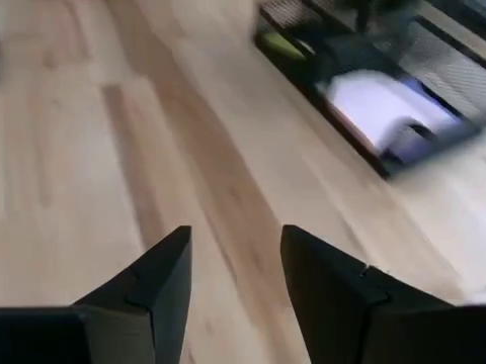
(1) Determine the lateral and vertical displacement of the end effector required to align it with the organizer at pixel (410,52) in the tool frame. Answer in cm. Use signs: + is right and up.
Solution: [+17.0, +6.3]
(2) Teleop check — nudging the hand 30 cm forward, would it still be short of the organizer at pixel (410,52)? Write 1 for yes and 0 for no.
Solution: 0
